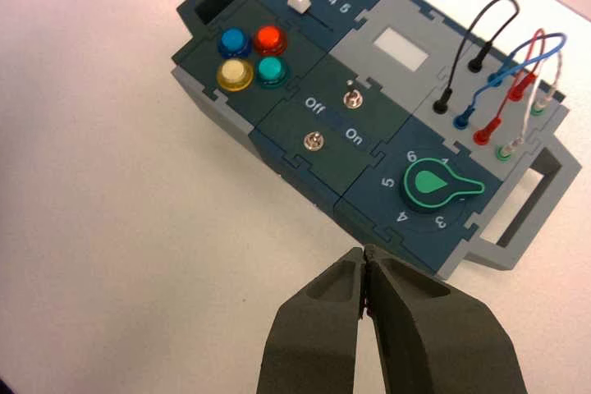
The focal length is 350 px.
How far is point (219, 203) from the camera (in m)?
0.383
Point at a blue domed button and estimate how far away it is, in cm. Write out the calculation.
Pixel: (234, 43)
Opposite edges: (218, 43), (249, 43)
Size in pixels = 249 - 218 = 31 px
Real size ≈ 2.8 cm
Depth = focal length * real size / size in pixels = 350 * 2.8 / 31 = 31.6 cm
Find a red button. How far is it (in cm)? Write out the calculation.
Pixel: (270, 37)
Opposite edges: (254, 40), (286, 40)
Size in pixels = 286 - 254 = 32 px
Real size ≈ 2.9 cm
Depth = focal length * real size / size in pixels = 350 * 2.9 / 32 = 31.7 cm
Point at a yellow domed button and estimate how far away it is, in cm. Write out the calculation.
Pixel: (236, 71)
Opposite edges: (222, 88), (248, 62)
Size in pixels = sqrt((248 - 222)^2 + (88 - 62)^2) = 37 px
Real size ≈ 3.3 cm
Depth = focal length * real size / size in pixels = 350 * 3.3 / 37 = 31.2 cm
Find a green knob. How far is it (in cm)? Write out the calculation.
Pixel: (432, 184)
Opposite edges: (432, 157), (448, 203)
Size in pixels = sqrt((448 - 432)^2 + (203 - 157)^2) = 49 px
Real size ≈ 3.9 cm
Depth = focal length * real size / size in pixels = 350 * 3.9 / 49 = 27.9 cm
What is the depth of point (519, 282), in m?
0.367
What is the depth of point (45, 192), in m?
0.385
